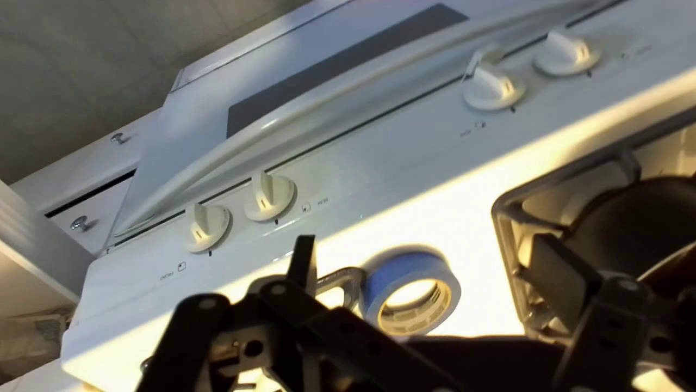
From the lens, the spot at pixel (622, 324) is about 91 mm away.
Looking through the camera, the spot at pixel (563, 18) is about 460 mm away.
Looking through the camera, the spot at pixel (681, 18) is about 391 mm away.
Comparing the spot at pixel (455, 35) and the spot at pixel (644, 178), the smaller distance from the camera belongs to the spot at pixel (644, 178).
